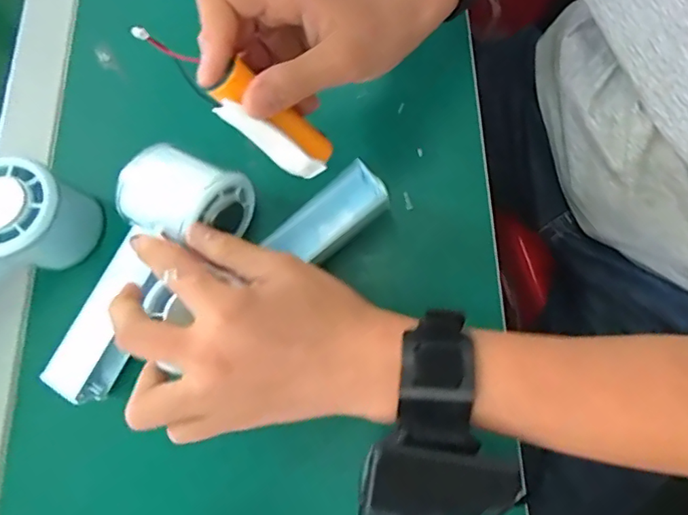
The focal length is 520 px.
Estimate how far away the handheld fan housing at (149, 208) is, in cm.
30.7
